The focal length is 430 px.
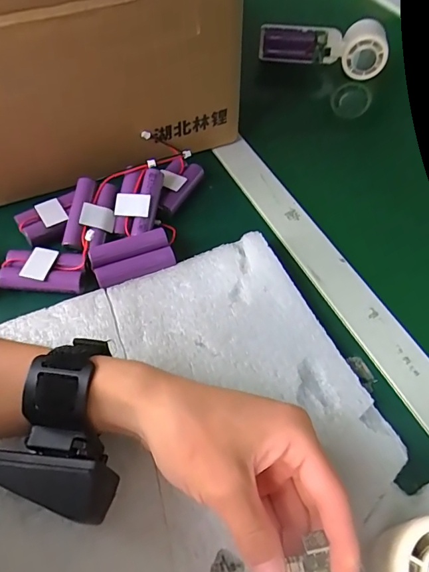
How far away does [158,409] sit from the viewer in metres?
0.213

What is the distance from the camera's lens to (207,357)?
12.28 inches

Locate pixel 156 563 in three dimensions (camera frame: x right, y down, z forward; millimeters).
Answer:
(-32, 155, 238)

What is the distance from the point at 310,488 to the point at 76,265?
9.47 inches

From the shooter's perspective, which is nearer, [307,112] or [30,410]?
[30,410]

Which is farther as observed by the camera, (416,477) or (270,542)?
(416,477)

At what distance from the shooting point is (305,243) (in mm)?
392

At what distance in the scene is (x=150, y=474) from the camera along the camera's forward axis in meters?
0.263

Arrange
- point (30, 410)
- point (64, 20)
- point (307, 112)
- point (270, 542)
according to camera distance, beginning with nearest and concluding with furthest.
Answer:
point (270, 542)
point (30, 410)
point (64, 20)
point (307, 112)

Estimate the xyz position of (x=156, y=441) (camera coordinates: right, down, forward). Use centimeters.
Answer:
(-2.8, 7.6, 20.9)

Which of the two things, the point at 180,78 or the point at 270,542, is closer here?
the point at 270,542

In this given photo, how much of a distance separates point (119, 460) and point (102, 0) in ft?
1.011

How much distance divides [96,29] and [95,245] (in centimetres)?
16.0

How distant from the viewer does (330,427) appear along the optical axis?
0.283m

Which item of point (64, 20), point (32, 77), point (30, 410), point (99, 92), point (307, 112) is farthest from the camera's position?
point (307, 112)

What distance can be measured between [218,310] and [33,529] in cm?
18.3

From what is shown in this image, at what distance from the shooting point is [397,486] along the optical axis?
0.867ft

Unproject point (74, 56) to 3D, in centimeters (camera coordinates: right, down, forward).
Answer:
(-10.7, -17.5, 32.6)

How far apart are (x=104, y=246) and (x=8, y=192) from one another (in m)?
0.122

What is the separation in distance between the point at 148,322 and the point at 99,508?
13.5 cm

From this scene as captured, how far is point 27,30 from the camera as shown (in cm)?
29.4

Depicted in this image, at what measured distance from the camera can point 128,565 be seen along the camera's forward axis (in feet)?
0.776

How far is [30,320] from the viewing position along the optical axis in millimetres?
327
